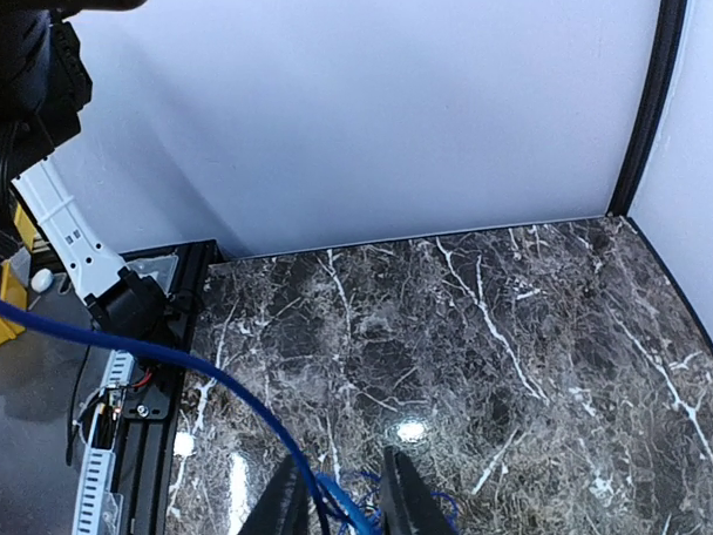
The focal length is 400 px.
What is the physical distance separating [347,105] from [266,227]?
23.8 centimetres

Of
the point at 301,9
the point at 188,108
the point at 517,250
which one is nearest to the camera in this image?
the point at 301,9

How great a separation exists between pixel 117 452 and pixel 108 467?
0.023 m

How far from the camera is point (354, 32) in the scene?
1.386ft

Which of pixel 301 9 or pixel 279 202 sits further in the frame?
pixel 279 202

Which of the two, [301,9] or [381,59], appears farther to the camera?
[381,59]

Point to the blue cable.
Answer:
(97, 338)

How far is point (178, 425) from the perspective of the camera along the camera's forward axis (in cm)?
41.5

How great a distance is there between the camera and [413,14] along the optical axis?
41.0 centimetres

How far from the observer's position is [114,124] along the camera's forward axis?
0.473m

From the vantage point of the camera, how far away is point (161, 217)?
0.598m

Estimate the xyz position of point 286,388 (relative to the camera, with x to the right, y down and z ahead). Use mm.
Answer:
(-80, 140, 444)

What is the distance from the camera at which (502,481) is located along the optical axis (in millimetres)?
347

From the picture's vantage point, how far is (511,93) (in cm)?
49.1

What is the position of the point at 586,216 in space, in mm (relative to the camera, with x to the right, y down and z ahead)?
(430, -94, 662)

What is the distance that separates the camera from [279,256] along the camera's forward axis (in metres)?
0.597

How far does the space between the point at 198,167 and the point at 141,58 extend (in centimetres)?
18.1

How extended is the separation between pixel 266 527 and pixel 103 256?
0.389 m
